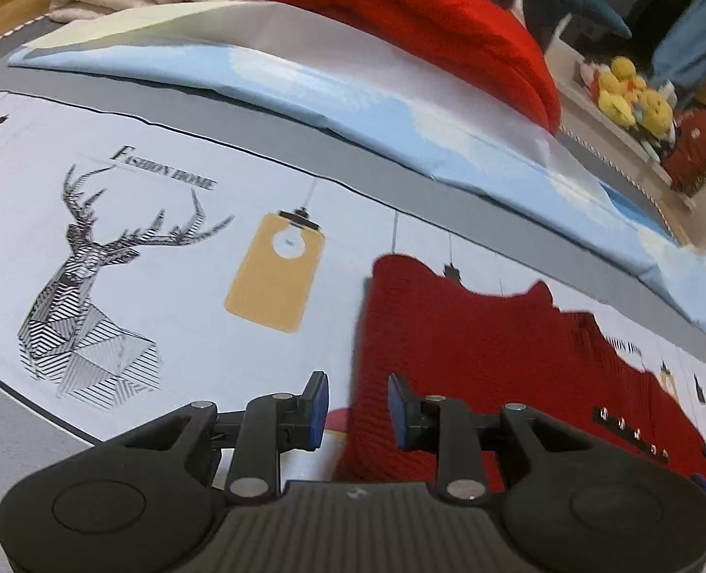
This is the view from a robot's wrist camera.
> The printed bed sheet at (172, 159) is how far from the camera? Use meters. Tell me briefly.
Roughly 0.346 metres.
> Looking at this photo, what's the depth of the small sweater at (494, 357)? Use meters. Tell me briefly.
Its depth is about 0.313 metres.
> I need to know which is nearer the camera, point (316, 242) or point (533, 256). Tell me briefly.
It looks like point (316, 242) is nearer.
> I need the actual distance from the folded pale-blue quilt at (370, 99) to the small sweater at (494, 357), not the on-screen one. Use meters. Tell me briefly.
Just about 0.427 metres.
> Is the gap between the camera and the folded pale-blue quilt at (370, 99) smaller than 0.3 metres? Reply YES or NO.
NO
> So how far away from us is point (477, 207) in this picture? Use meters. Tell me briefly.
It's 0.494 metres away.
